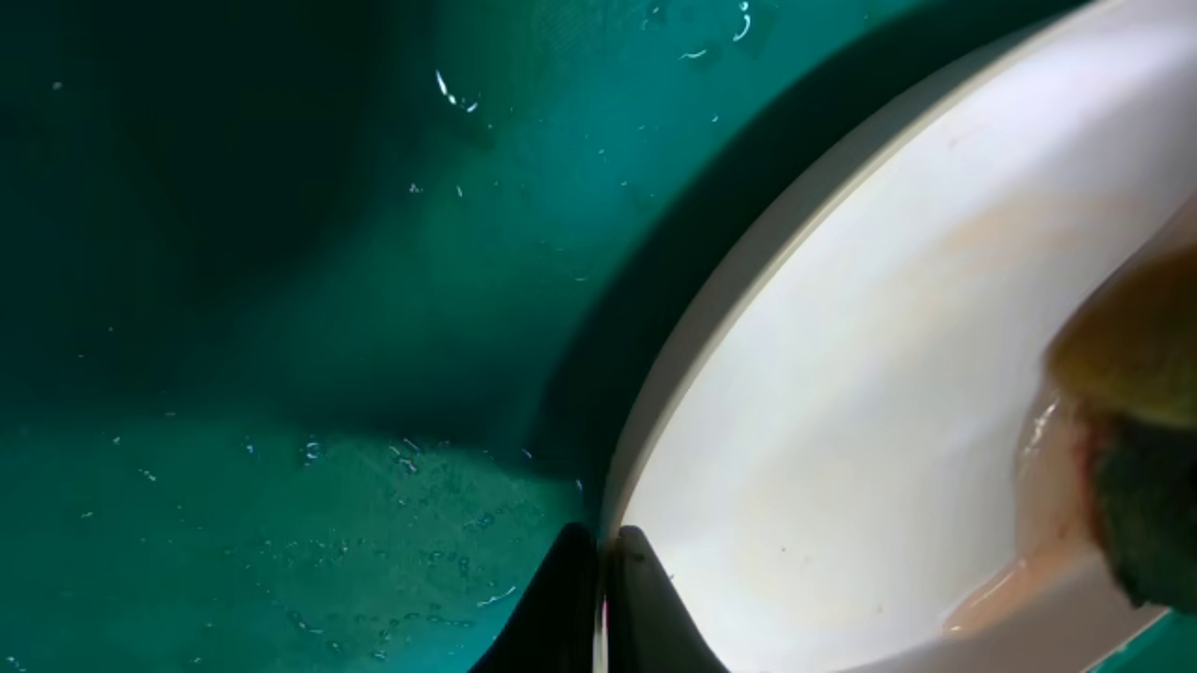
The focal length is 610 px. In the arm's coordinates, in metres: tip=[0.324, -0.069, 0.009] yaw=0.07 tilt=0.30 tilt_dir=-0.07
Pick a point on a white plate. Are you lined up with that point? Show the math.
White plate: pixel (812, 479)
Going straight down, the gripper lands at: (572, 490)
Gap right in the picture ≈ 0.049 m
Gap up in the picture ≈ -0.007 m
Picture right, in the arm's axes = (cos(yaw), sin(yaw)) = (cos(0.07), sin(0.07)) = (0.998, 0.070)
Picture up, in the arm's axes = (-sin(yaw), cos(yaw)) = (-0.070, 0.998)
Move = gap right * picture right + gap up * picture up = 0.049 * (0.998, 0.070) + (-0.007) * (-0.070, 0.998) = (0.049, -0.004) m
Target = tip + move = (0.324, -0.069) + (0.049, -0.004) = (0.373, -0.073) m
Distance to move = sqrt(0.049^2 + (-0.004)^2) = 0.049 m
Lined up (within 0.02 m)? 0.049 >= 0.02, so no
